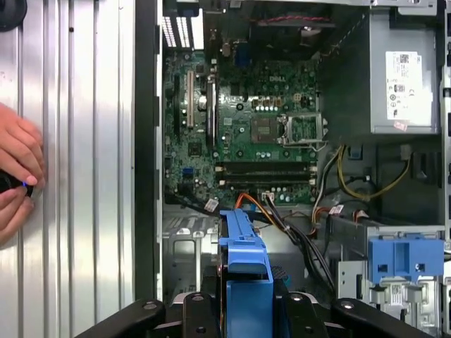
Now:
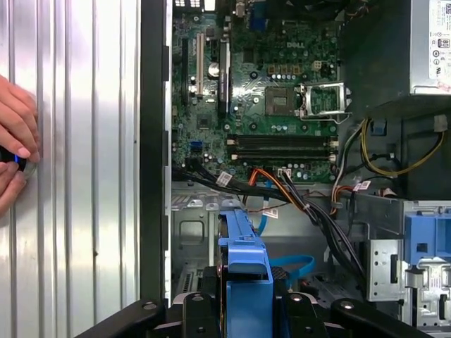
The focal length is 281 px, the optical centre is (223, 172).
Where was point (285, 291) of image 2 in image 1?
on the gripper
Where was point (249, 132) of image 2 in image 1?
[236, 158]
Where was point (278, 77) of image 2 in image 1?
[262, 108]
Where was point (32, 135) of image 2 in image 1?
[38, 164]
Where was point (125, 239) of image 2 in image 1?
[123, 257]
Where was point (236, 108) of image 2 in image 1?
[223, 137]
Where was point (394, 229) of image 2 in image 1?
[360, 251]
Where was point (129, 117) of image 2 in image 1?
[126, 146]
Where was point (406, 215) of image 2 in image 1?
[369, 240]
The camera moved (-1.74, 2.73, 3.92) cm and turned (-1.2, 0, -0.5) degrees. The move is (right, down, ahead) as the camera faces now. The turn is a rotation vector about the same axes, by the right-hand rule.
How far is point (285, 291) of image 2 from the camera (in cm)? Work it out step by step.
In image 1: it moves with the camera, so can't triangulate
Depth ≈ 12.5 cm
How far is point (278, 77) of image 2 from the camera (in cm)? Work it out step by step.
In image 1: (262, 108)
Lens distortion: small
With the camera's turn undone = (262, 108) rotated by (1.2, 0, 0.5) degrees = (263, 102)
Shift in y = 102 − 77 = 25 px
Pixels from centre = 102 − 172 = -70 px
Depth = (focal length × move down − pixels from centre × move ahead) / shift = (281 × 2.73 − (-70) × 3.92) / 25 = (767.13 − (-274.4)) / 25 = 1041.53 / 25 = 41.7 cm
